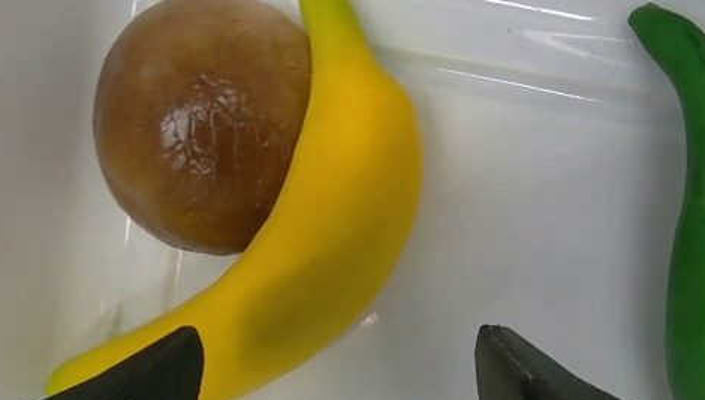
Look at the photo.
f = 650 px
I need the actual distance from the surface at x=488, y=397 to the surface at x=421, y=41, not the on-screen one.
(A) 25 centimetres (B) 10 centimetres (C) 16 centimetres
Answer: B
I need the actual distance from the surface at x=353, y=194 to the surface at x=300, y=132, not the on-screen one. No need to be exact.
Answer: 3 centimetres
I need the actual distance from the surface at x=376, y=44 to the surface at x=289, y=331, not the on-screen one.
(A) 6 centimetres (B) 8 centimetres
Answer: B
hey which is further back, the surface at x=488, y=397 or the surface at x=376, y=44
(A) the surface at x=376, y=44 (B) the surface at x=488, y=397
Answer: A
